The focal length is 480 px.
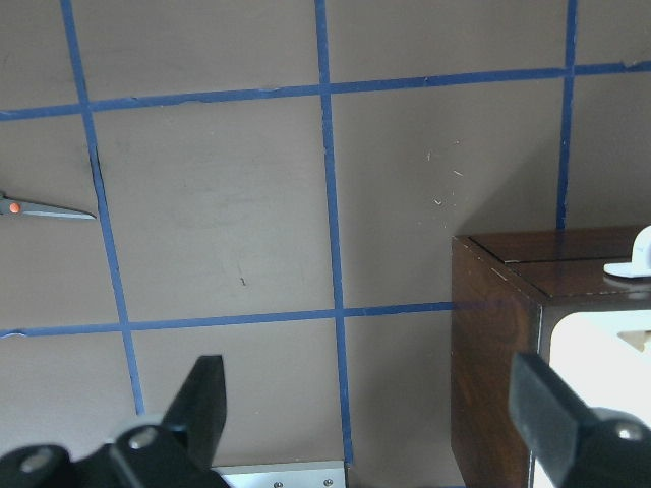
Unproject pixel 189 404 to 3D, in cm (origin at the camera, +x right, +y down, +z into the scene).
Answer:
(-3.4, 3.8, 11.3)

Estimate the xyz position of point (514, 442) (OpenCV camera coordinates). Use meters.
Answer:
(0.134, 0.149, 0.353)

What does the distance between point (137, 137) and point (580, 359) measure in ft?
1.411

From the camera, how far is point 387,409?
0.550 m

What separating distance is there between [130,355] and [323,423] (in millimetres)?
233

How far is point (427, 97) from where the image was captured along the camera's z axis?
1.528 ft

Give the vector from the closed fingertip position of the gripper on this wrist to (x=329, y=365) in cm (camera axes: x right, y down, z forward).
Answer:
(-1.7, 10.0, 37.7)

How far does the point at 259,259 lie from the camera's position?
50.6cm

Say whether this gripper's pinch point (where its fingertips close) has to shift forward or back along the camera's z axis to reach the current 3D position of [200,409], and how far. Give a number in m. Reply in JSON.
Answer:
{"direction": "back", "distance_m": 0.042}

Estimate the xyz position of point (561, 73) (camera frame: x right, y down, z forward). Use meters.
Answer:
(0.221, -0.164, 0.460)

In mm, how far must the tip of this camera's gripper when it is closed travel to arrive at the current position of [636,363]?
172

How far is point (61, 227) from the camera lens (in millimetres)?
498

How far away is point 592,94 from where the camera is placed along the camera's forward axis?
465 millimetres

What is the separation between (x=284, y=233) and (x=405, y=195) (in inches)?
5.18

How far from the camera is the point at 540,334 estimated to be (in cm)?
30.6

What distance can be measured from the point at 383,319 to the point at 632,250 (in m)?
0.245

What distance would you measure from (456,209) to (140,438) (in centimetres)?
43.6

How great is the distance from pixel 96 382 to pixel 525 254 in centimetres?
47.9

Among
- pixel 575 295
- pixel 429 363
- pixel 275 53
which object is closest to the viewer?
pixel 575 295

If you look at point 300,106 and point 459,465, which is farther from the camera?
point 459,465

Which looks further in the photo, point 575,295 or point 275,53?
point 275,53

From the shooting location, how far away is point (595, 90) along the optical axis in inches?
18.26

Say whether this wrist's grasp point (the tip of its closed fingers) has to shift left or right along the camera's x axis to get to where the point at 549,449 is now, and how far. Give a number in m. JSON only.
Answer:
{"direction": "right", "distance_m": 0.042}

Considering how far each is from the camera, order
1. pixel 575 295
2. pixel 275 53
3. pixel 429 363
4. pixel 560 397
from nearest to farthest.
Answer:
pixel 560 397, pixel 575 295, pixel 275 53, pixel 429 363

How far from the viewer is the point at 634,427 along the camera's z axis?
0.097 m

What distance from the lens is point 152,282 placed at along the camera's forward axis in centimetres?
51.2
